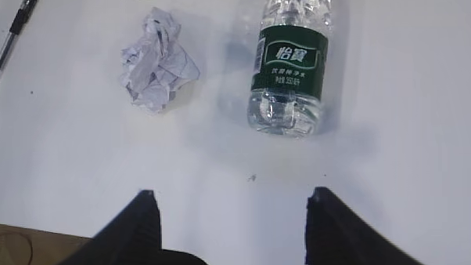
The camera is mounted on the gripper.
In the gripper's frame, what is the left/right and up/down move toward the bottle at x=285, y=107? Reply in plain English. Aligning the claw with the bottle at x=285, y=107 in the end effector's frame takes 47 millimetres to the right and 43 millimetres down.
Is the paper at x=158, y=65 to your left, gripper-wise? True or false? true
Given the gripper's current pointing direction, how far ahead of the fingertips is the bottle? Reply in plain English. The forward distance from the fingertips along the tool axis to the bottle is 179 millimetres.
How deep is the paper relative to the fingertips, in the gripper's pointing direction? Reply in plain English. Depth-wise, along the approach, the paper lies in front of the fingers by 248 millimetres.
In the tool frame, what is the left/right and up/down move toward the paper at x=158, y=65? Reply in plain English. The sideways and vertical offset from the gripper's axis to the paper at x=158, y=65 is 62 millimetres to the left and 29 millimetres down.
